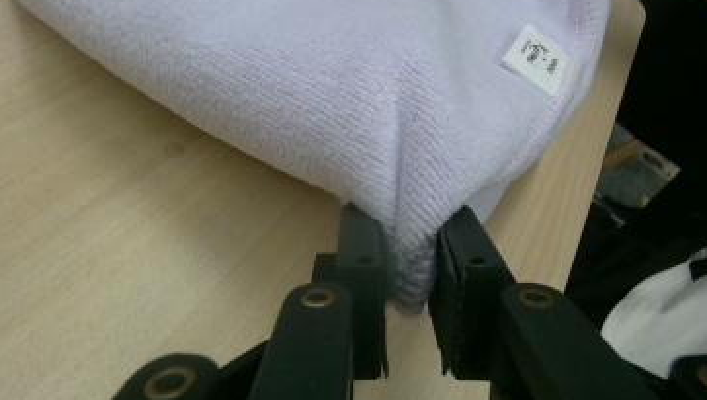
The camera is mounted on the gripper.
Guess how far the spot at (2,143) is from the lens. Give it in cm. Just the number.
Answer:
13.1
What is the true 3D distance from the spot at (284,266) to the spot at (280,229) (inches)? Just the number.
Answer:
0.5
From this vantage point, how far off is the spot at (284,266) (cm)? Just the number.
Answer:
14.2
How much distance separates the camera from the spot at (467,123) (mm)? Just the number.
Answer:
103
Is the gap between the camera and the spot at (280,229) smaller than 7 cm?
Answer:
no
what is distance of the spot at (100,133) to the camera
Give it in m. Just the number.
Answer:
0.143
